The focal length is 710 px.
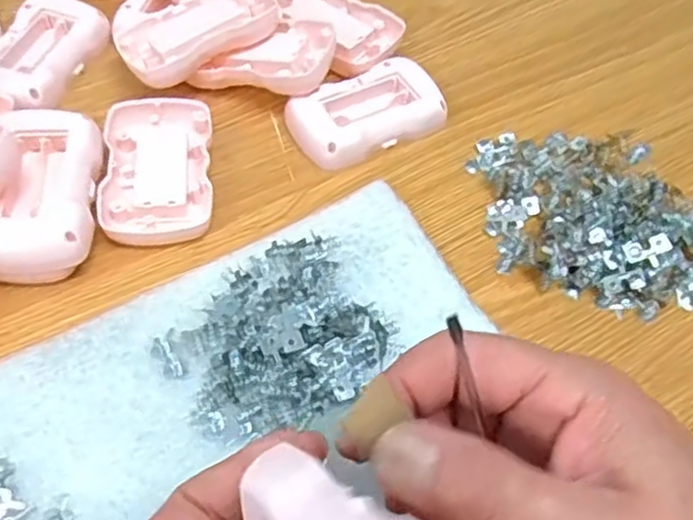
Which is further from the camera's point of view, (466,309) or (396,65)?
(396,65)

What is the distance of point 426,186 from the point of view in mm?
389

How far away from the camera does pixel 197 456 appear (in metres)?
0.29

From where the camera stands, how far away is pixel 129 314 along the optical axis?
1.050ft

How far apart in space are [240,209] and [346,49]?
0.13 m

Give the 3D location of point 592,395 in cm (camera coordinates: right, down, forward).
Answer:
(6.9, 3.8, 20.0)

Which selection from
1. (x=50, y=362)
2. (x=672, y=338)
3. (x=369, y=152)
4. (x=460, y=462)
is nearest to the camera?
(x=460, y=462)

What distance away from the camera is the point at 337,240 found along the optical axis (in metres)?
0.35

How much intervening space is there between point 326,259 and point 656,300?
0.17 metres

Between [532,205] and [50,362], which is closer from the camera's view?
[50,362]

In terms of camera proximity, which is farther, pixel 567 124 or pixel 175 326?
pixel 567 124

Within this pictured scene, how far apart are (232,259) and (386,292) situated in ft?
0.25

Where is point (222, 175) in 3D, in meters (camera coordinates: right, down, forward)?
(-0.066, -0.045, 0.382)

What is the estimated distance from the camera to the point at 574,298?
0.35m

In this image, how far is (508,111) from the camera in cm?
43.2

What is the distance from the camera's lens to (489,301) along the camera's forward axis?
35.0cm

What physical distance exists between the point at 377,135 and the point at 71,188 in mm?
161

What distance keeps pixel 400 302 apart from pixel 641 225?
13.2cm

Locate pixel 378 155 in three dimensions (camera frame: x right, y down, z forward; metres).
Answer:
(0.018, -0.058, 0.397)

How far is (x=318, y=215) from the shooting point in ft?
1.18

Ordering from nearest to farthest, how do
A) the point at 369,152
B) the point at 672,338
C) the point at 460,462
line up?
1. the point at 460,462
2. the point at 672,338
3. the point at 369,152

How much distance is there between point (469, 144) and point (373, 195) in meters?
0.08

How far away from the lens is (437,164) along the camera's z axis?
39.9 centimetres
